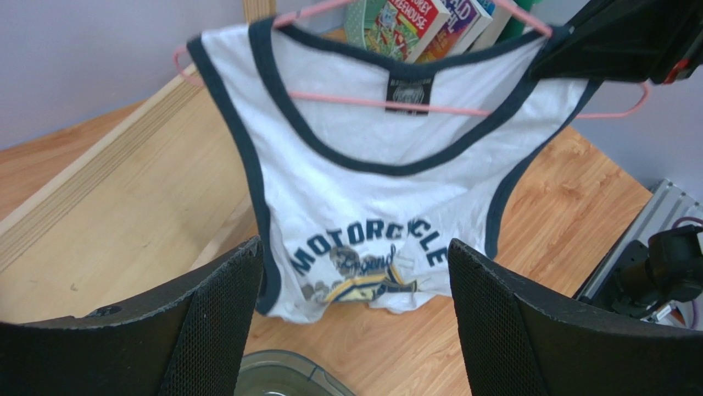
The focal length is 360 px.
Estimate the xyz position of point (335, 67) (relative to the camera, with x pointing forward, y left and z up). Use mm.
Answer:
(275, 16, 103)

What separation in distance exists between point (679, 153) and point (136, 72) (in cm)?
103.2

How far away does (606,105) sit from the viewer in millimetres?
755

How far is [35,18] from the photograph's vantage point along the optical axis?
1.461ft

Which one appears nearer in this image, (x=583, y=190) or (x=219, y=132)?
(x=219, y=132)

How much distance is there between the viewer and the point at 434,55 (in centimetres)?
66.2

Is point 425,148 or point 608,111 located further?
point 608,111

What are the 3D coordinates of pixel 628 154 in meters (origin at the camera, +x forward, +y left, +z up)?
(0.780, -0.601, 0.103)

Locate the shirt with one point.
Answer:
(371,190)

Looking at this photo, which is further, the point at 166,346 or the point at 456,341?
the point at 456,341

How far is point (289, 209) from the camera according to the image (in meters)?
0.356

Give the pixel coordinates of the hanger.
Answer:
(462, 109)

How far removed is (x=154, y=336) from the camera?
0.225 feet

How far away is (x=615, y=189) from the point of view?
71.1 cm

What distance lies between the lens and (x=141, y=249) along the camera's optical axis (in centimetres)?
48.3

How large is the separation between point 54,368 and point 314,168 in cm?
29.4

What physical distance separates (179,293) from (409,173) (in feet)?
0.933

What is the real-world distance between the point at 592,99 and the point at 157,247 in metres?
0.880

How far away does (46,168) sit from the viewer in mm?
521
